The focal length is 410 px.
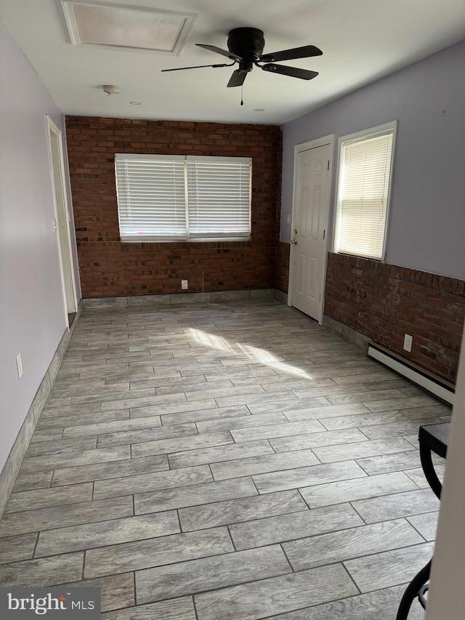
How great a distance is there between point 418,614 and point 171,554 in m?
1.01

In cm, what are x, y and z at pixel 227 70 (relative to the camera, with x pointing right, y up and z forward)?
(-5, 206, 353)

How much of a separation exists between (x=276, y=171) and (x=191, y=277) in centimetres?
213

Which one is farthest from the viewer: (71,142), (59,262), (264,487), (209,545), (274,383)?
(71,142)

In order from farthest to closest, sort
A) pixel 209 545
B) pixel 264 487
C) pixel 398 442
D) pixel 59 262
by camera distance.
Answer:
pixel 59 262
pixel 398 442
pixel 264 487
pixel 209 545

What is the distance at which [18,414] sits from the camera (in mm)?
2457

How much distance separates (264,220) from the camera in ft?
21.4

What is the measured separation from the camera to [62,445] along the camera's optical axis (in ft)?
8.56

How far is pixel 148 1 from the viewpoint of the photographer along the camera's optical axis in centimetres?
237

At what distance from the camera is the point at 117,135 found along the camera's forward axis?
5.73 m

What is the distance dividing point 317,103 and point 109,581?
4.92m

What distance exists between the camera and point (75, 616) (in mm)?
1494

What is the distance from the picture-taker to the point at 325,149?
4871mm

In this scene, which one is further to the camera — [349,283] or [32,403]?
[349,283]

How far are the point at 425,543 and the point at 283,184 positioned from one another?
5311 mm

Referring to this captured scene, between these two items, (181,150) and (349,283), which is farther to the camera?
(181,150)

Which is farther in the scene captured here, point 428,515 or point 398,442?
point 398,442

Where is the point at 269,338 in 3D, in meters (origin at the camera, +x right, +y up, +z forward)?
(0.43, -0.33, 4.73)

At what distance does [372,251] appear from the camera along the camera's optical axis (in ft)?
13.5

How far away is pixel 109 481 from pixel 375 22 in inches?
127

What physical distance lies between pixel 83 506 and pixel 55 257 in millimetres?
2690

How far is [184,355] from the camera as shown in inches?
163

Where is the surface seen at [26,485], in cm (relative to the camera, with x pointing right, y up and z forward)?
(-113, -96, 224)
